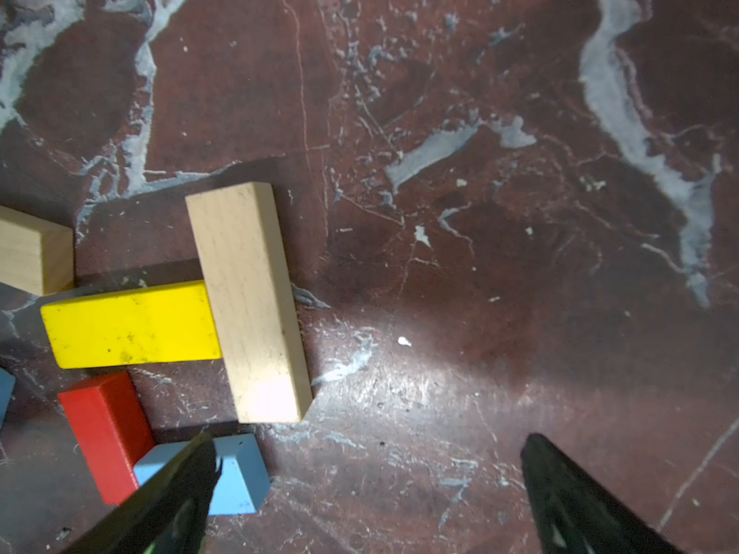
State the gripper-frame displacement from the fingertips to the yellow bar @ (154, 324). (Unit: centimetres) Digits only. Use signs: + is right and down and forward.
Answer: -9.2, -1.0, 4.6
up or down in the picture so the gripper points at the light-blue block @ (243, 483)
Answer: down
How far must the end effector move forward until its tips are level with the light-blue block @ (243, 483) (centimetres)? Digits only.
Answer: 2.2
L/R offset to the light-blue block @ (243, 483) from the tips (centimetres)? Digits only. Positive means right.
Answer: -5.6
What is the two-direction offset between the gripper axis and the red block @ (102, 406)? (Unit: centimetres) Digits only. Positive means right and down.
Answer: -12.8, 3.2
